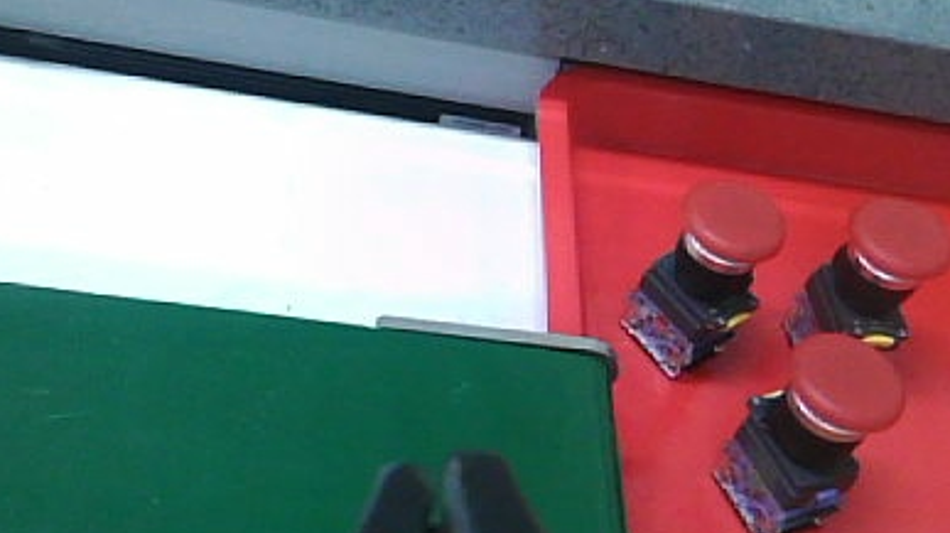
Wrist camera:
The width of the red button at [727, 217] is 36 millimeters.
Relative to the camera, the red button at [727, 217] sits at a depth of 430 millimeters.
